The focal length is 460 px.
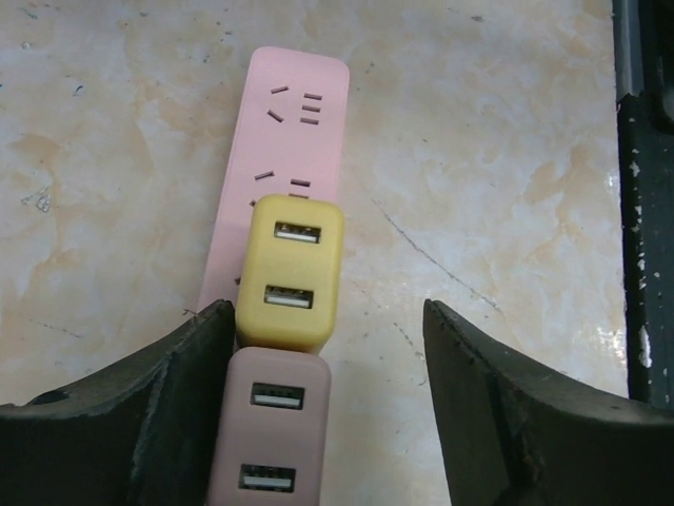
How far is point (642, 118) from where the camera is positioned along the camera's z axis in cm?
25.2

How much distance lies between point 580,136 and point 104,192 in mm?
239

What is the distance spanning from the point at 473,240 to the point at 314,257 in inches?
4.61

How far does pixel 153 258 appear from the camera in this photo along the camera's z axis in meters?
0.187

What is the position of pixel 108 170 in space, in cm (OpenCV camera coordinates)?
(-10.0, -3.6, 19.6)

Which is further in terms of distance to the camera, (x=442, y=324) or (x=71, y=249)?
(x=71, y=249)

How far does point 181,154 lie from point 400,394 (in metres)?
0.142

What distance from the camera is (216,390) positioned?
0.397 feet

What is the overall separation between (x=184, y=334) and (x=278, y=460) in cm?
3.7

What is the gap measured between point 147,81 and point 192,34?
0.036 meters

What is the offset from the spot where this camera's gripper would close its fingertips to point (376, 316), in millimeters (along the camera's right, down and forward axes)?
(20, 8, 45)

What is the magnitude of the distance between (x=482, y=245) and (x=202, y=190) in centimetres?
13.0

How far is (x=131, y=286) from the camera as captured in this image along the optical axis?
182 millimetres

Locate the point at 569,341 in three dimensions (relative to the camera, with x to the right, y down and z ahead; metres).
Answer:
(0.104, 0.039, 0.205)

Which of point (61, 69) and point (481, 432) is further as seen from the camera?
point (61, 69)

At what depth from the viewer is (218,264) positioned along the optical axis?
16.2cm

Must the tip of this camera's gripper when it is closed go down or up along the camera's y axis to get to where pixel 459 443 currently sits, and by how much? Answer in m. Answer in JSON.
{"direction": "down", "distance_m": 0.026}

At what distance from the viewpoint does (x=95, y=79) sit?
0.210 m

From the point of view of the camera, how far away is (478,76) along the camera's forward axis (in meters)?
0.247

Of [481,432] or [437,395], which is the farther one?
[437,395]

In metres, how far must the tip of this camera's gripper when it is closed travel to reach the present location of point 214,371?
0.043

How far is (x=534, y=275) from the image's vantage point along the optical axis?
0.213m

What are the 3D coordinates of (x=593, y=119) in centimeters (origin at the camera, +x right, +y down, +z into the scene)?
(14.0, -7.3, 25.0)

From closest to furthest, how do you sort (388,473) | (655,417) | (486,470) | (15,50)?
(655,417)
(486,470)
(388,473)
(15,50)

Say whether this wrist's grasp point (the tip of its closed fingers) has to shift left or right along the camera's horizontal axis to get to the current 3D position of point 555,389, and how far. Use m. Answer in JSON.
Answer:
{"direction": "right", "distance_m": 0.041}

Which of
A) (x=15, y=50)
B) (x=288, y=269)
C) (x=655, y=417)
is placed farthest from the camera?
(x=15, y=50)

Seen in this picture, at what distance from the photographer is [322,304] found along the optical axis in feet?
0.383
